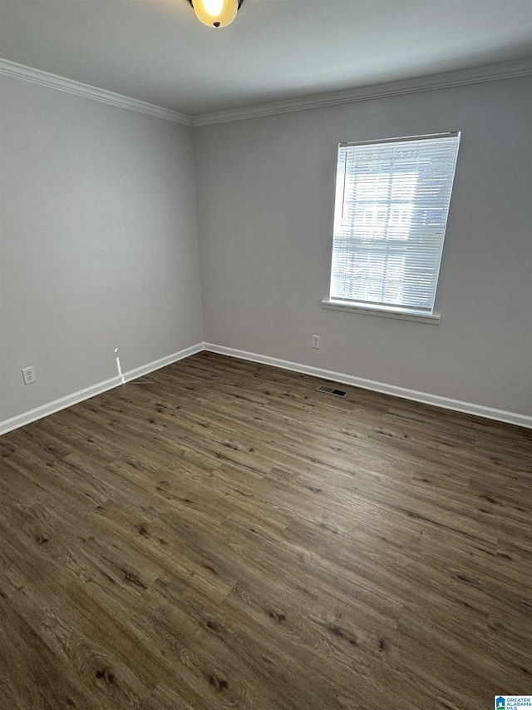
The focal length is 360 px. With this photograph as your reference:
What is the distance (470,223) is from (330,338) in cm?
145

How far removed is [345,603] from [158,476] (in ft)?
4.19

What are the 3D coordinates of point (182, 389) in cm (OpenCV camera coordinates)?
(-78, 33, 338)

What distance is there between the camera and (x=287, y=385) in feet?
11.3

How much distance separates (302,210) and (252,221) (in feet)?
1.83

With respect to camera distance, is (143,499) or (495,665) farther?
(143,499)

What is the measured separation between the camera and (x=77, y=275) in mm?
2959

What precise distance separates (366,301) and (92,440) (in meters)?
2.49

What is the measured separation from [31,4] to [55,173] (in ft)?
3.93

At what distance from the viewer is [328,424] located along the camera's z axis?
9.27 ft

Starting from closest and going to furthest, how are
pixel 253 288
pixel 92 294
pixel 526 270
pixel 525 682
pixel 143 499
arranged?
pixel 525 682 < pixel 143 499 < pixel 526 270 < pixel 92 294 < pixel 253 288

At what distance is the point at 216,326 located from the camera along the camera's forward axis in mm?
4230

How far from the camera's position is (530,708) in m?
1.18

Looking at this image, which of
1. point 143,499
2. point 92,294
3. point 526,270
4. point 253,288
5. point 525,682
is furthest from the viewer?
point 253,288

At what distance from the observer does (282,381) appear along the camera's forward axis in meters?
3.55

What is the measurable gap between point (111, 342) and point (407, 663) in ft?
10.1

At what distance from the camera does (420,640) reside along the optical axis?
1371 millimetres

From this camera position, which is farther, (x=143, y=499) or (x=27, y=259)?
(x=27, y=259)

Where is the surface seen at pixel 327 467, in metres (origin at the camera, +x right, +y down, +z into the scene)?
(0.39, 0.72, 2.33)

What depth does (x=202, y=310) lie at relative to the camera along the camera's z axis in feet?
14.0

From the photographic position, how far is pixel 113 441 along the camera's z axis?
2.60 meters

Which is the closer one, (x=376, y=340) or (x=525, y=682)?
(x=525, y=682)

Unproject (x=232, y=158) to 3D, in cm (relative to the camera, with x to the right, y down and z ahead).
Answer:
(-33, -190, 351)
